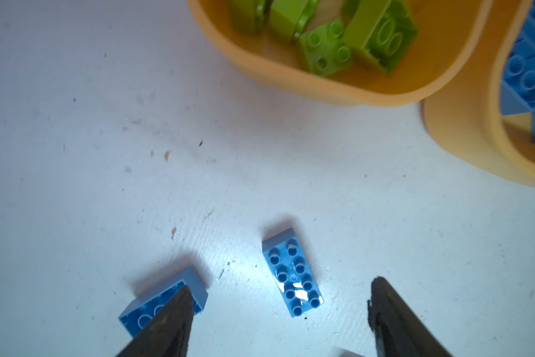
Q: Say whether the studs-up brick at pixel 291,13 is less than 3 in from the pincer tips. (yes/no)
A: No.
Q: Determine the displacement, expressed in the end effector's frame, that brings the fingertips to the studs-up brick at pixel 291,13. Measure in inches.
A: Using the gripper's own axes, the move from the fingertips to the studs-up brick at pixel 291,13 is 1 in to the right, 5 in up and 4 in forward.
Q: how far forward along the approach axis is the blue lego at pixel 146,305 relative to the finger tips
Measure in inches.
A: 2 in.
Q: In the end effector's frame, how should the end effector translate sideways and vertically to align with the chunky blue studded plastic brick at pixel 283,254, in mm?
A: Shift 18 mm to the right and 40 mm down.
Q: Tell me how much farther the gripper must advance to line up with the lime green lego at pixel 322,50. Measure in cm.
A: Approximately 11 cm.
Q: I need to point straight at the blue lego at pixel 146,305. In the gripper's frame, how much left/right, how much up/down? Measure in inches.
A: The in-plane displacement from the gripper axis to the blue lego at pixel 146,305 amounts to 4 in to the left and 3 in down.
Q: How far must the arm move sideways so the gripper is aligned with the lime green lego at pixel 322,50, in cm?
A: Estimate: 4 cm to the right.
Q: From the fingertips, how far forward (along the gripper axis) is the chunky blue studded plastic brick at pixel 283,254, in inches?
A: I'd say 3 in.
